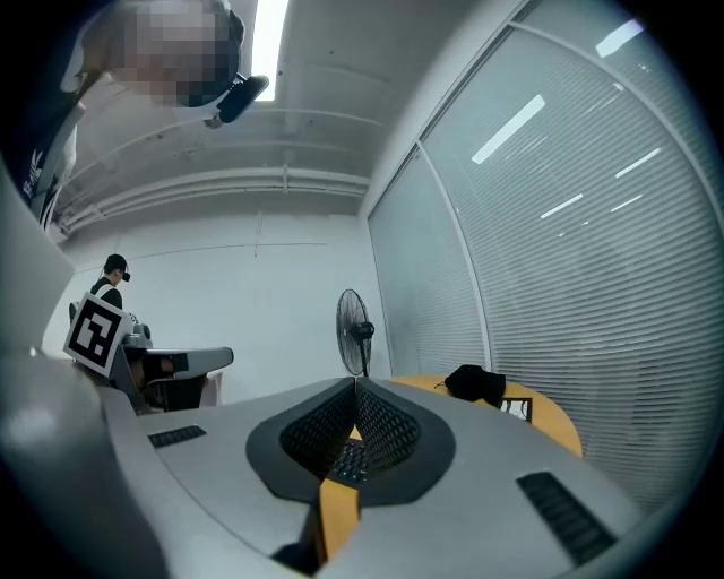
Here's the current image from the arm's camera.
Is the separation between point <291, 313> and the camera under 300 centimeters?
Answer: yes
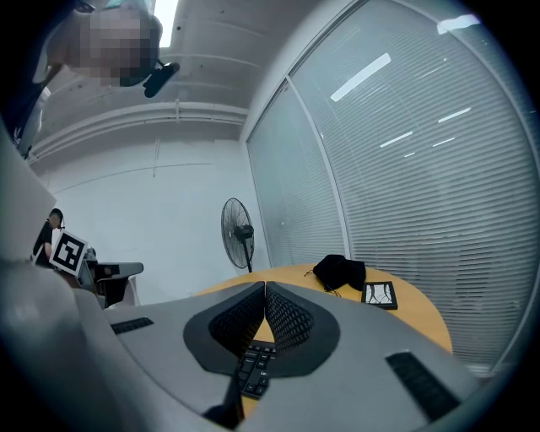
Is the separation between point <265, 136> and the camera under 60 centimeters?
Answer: no
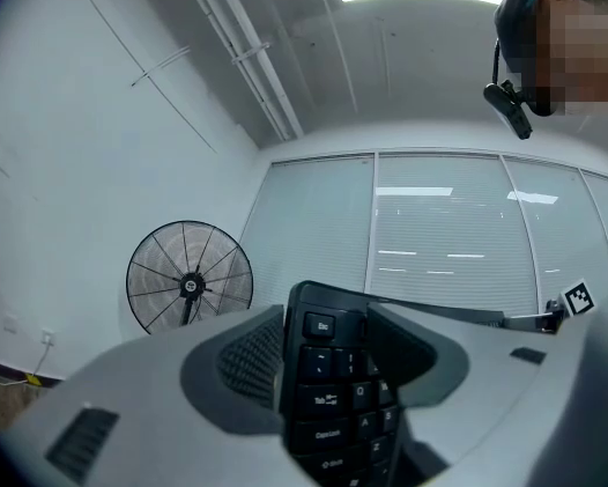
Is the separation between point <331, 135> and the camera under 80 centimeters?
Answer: no
